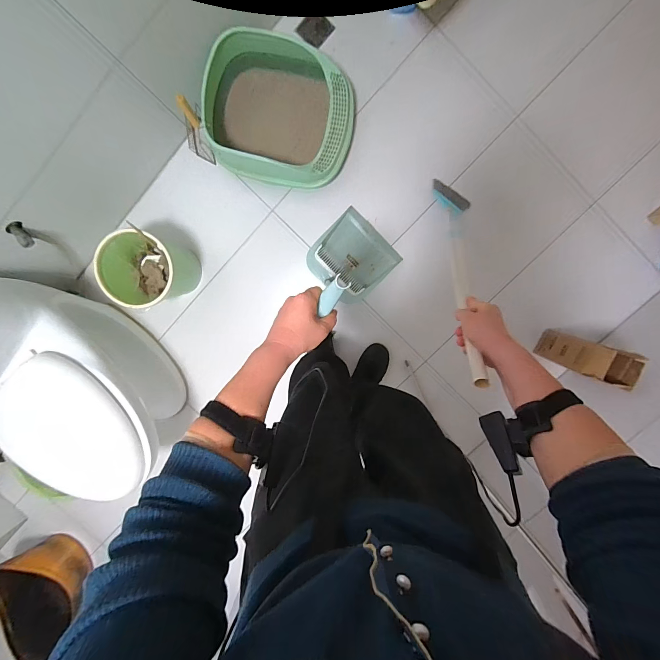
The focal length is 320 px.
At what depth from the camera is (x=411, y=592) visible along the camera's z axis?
0.693 ft

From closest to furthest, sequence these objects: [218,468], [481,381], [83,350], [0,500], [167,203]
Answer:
[218,468] < [481,381] < [83,350] < [167,203] < [0,500]

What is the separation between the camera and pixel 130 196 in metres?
1.097

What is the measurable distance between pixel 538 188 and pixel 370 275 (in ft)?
2.214

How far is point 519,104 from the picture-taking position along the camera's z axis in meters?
1.091

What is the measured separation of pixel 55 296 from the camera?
112.2 centimetres

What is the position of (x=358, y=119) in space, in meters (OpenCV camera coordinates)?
(0.097, -0.719, 1.093)

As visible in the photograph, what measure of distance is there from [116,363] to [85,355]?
0.087 m

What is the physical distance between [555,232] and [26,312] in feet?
5.596

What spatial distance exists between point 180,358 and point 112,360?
0.944 feet

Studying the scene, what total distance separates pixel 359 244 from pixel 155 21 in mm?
821

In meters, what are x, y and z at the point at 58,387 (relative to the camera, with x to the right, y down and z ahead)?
(-0.747, 0.159, 0.881)

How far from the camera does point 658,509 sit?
247mm

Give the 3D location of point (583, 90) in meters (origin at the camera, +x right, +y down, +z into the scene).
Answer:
(0.835, -0.790, 1.055)

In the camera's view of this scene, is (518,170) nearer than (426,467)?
No

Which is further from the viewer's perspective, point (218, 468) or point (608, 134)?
point (608, 134)

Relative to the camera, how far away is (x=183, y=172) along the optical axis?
1115mm

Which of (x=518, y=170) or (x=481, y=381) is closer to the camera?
(x=481, y=381)

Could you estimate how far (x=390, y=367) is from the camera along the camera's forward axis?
122.8 centimetres

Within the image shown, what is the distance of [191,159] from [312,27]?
1.946 feet

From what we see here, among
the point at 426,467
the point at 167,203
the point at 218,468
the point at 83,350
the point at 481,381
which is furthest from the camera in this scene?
the point at 167,203

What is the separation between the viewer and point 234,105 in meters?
1.080

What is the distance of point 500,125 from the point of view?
1.090 meters
